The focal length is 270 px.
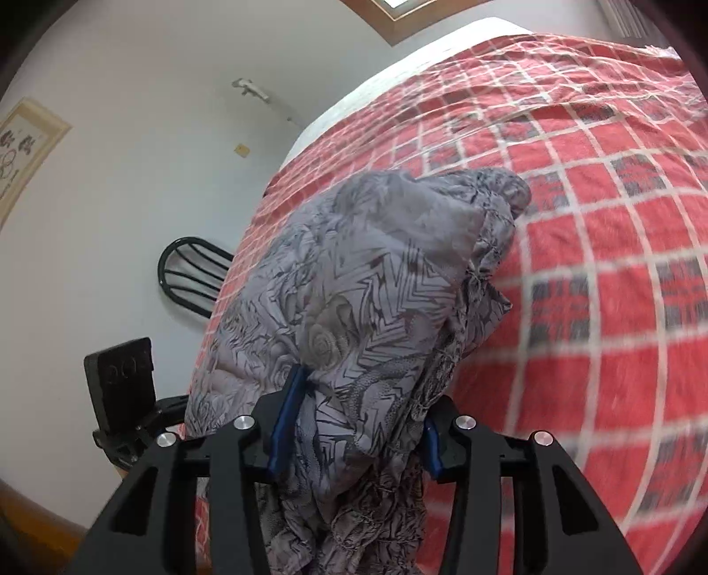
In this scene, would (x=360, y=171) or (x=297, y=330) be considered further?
(x=360, y=171)

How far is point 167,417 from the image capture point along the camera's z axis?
8.19 inches

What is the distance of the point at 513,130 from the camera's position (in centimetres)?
20.2

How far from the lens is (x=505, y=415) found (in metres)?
0.127

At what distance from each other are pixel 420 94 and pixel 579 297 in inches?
18.00

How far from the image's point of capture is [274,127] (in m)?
1.537

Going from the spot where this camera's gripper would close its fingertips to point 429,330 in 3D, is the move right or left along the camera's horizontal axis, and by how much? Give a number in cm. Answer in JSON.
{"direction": "right", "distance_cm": 2.2}

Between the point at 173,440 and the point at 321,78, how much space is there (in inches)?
75.81

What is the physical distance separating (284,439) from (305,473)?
0.017 m

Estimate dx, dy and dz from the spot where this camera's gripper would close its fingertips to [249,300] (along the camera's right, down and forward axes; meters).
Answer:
(-0.059, -0.037, 0.014)

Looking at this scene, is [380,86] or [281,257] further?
[380,86]

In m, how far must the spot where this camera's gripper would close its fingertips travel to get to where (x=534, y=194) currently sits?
0.187

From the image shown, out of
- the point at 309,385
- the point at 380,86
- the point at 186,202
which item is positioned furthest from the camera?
the point at 186,202

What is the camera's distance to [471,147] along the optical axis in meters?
0.236

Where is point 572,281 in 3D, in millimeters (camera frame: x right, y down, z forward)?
(133, -12, 126)

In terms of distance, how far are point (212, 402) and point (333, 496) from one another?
85mm

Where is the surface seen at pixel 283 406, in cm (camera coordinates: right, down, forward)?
(-2.3, 3.5, 8.3)

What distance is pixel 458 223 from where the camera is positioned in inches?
3.31

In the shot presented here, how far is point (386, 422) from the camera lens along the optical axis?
7.5 cm

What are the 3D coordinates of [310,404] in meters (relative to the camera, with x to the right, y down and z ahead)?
(-0.015, 0.036, 0.088)

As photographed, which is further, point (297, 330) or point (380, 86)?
point (380, 86)

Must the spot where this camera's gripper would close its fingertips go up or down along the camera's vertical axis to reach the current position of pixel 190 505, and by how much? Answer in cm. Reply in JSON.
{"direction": "down", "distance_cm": 2.0}

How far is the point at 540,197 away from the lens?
161mm

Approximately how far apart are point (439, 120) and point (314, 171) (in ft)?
1.100

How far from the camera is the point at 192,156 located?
3.828 ft

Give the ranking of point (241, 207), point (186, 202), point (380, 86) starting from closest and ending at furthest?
point (380, 86) → point (186, 202) → point (241, 207)

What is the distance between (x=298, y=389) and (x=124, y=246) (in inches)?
53.13
